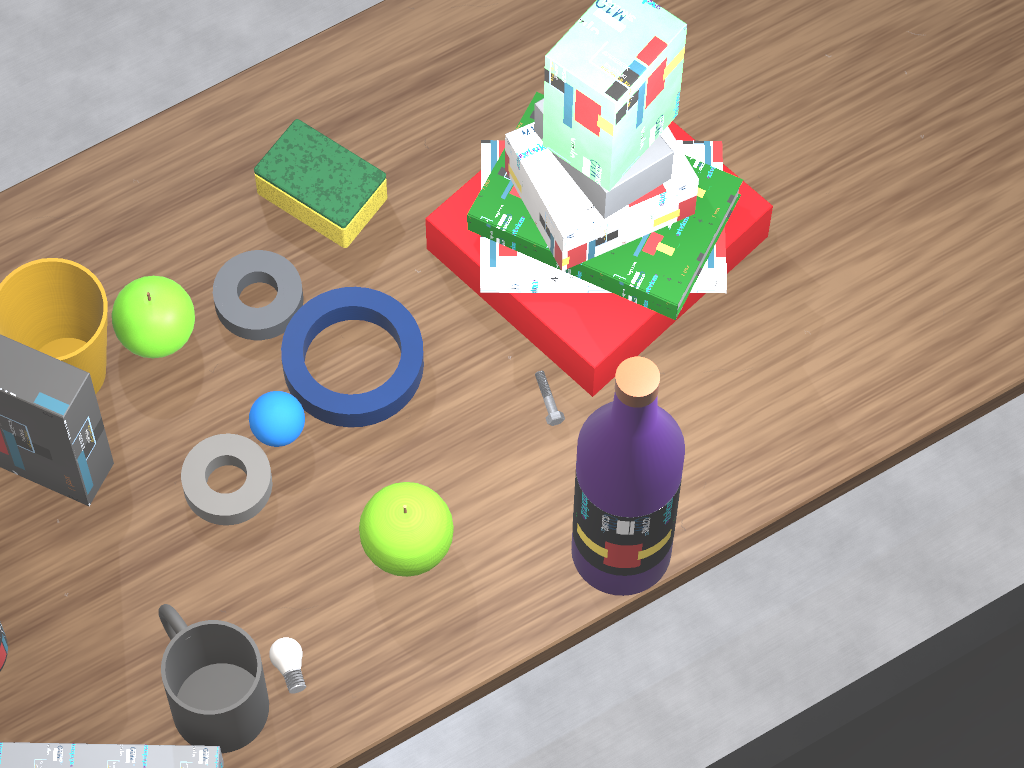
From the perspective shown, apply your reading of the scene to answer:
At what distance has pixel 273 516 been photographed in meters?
2.377

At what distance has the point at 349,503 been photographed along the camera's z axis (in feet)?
7.816

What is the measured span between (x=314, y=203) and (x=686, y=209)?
29.6 centimetres

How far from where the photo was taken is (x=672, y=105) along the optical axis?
229.2 centimetres

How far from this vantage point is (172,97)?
11.034ft

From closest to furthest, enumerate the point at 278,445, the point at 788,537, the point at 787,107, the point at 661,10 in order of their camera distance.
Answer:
the point at 661,10 < the point at 278,445 < the point at 787,107 < the point at 788,537

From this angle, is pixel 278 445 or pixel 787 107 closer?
pixel 278 445

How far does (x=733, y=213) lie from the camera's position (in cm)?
243.3

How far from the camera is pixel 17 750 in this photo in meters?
2.257

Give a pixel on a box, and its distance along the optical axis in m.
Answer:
(612,86), 2.181 m

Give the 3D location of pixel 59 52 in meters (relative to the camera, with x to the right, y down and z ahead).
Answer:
(-0.490, -0.359, 3.387)

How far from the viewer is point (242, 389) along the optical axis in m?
2.423

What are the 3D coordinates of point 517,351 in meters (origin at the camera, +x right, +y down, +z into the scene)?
(0.004, -0.025, 2.439)

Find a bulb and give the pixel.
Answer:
(288, 662)

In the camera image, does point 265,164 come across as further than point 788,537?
No

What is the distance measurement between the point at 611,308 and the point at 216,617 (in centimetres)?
38.1

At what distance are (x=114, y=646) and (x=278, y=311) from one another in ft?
0.965

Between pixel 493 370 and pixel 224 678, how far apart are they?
324 millimetres

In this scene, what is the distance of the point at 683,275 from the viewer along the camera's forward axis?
2371 mm
